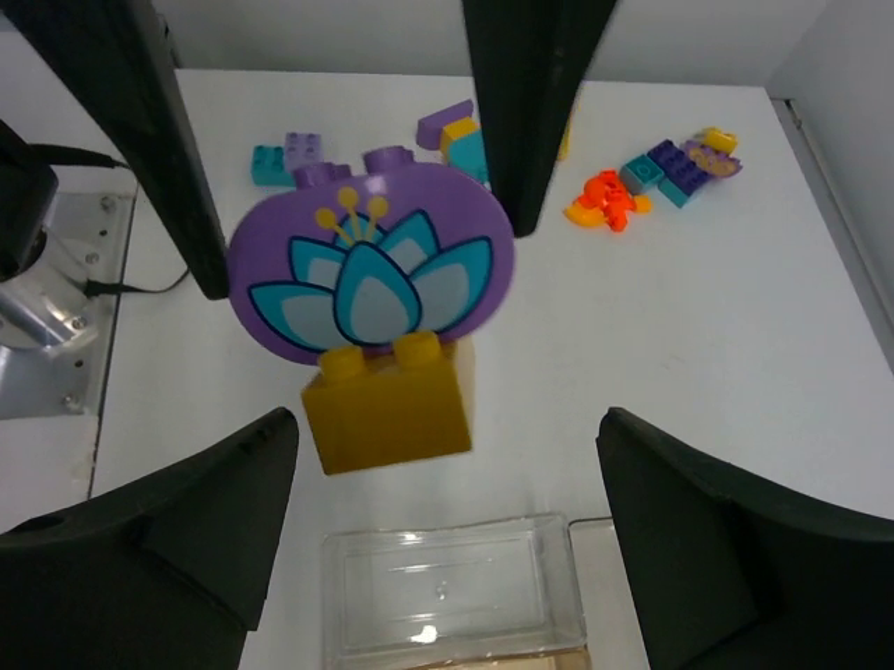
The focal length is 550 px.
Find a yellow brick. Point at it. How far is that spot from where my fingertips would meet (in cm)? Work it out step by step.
Where the fingertips would meet: at (446, 425), depth ~ 14.9 cm
Yellow brick: at (383, 411), depth ~ 11.1 cm
Ahead = object depth - fingertip depth = 11.1 - 14.9 = -3.8 cm
Right of the fingertips ~ -1.2 cm
Down from the fingertips ~ -0.9 cm
Total distance = sqrt(ahead**2 + right**2 + down**2) = sqrt((-3.8)**2 + (-1.2)**2 + (-0.9)**2) = 4.1 cm
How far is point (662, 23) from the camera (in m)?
0.642
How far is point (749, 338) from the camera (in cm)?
51.4
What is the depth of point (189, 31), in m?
0.604
